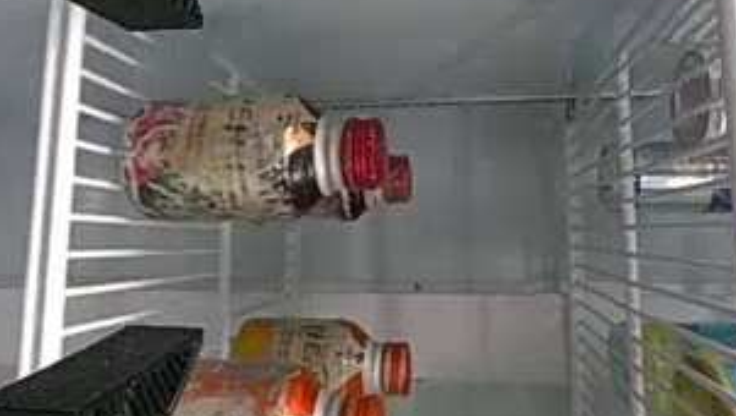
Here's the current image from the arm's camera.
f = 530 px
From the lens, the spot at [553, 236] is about 52 centimetres away.
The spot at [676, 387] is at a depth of 27 centimetres.
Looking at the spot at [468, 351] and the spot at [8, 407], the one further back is the spot at [468, 351].
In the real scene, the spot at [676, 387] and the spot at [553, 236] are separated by 26 centimetres, point to point.
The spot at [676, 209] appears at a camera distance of 37 centimetres.
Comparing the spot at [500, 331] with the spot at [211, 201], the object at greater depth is the spot at [500, 331].
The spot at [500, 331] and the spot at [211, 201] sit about 35 centimetres from each other.
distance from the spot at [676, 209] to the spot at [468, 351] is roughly 24 centimetres
